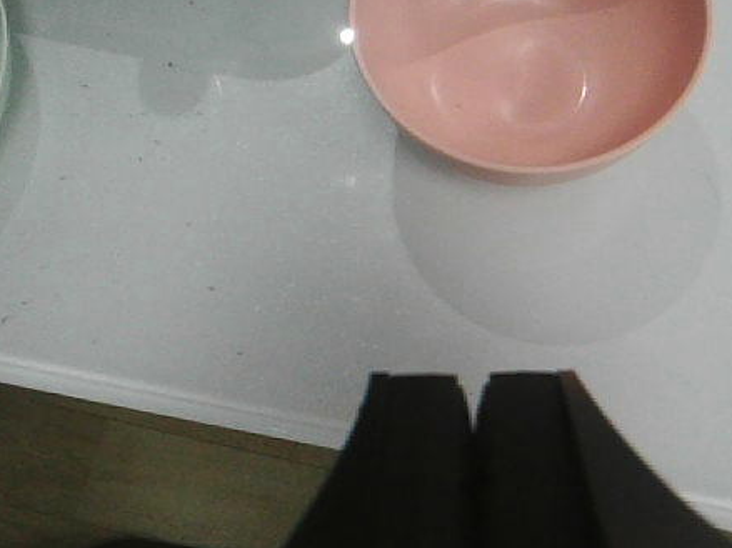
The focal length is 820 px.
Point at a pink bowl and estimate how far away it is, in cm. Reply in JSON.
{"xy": [527, 12], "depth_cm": 34.6}
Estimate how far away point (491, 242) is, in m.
0.33
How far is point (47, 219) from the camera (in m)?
0.34
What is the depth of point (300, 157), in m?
0.35
